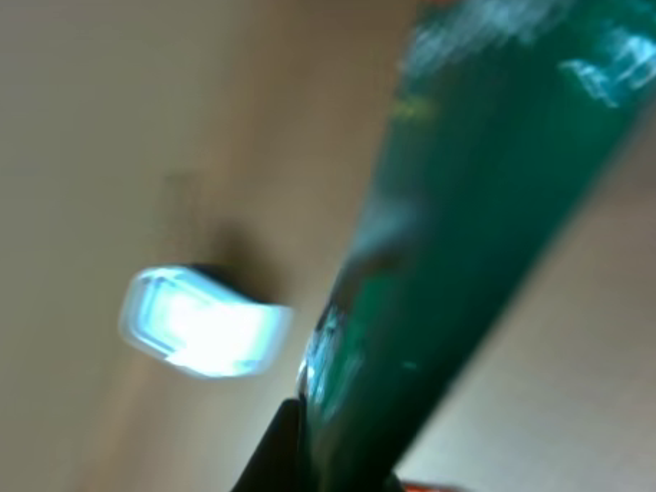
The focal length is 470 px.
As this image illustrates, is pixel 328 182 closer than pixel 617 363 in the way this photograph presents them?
No

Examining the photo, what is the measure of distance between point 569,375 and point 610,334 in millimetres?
44

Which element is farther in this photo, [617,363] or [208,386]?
[208,386]

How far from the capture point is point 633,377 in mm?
347

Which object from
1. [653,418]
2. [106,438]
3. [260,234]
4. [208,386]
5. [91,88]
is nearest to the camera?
[653,418]

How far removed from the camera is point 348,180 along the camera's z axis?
46.3 cm

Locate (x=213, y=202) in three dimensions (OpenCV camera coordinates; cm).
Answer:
(-13.7, -5.1, 55.3)

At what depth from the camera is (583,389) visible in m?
0.363

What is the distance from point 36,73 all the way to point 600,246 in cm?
46.3

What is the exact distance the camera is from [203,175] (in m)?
0.560

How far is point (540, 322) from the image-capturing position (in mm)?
378

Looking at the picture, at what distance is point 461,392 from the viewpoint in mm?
411

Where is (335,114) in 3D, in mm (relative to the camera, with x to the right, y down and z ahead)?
(7, -133, 470)

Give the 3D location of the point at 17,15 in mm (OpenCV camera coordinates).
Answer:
(-229, -170, 337)

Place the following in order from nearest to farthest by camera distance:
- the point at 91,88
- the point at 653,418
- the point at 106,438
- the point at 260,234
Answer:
the point at 653,418 → the point at 91,88 → the point at 260,234 → the point at 106,438

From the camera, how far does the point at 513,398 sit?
0.389 metres

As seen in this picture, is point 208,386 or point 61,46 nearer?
point 61,46

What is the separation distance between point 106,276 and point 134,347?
14.3cm

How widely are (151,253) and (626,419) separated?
50.8cm

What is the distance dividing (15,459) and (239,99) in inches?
20.33

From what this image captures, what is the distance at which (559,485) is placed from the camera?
373mm

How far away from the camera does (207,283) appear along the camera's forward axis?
46.6 cm

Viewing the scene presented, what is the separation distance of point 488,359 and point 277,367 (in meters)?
0.225
